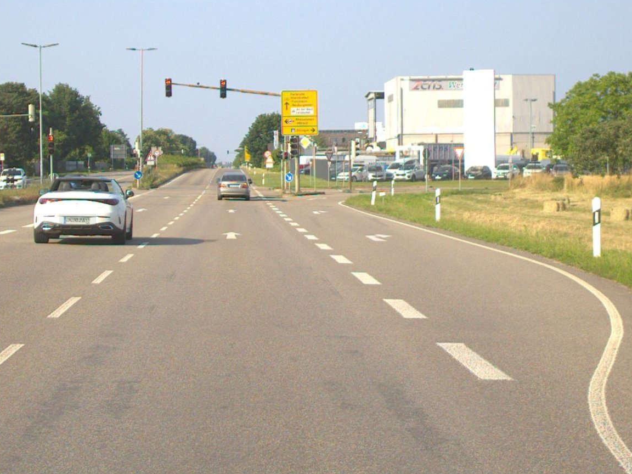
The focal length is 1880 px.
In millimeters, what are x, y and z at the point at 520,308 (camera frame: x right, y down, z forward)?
(2337, 808, 21575)

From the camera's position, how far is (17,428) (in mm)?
10932

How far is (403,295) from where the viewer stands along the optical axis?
23.5 m

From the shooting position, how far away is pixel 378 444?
10.6 meters

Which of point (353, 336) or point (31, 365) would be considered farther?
point (353, 336)

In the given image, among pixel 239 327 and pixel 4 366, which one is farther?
pixel 239 327

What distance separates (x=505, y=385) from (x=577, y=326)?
5519 mm

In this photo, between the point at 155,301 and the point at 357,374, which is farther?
the point at 155,301

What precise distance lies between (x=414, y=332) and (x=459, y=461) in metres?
8.16

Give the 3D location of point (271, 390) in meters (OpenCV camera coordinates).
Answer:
(-0.31, 1.06, 13.02)

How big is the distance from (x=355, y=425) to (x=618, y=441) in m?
1.56

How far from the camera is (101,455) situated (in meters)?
10.0

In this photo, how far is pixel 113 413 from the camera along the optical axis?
11708 mm

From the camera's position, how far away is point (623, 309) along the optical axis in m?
21.6

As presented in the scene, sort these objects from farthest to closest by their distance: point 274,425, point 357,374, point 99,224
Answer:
1. point 99,224
2. point 357,374
3. point 274,425

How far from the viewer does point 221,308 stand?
20416 mm

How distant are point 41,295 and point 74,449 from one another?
39.8 feet

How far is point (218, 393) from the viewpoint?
1275 cm

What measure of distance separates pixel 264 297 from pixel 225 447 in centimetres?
1225

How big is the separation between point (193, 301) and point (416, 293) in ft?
11.0

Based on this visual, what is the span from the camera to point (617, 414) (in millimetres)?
11986

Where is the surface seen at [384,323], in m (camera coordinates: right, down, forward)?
(0.68, 0.86, 18.97)

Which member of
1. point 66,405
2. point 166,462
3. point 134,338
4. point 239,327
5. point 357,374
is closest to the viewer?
point 166,462
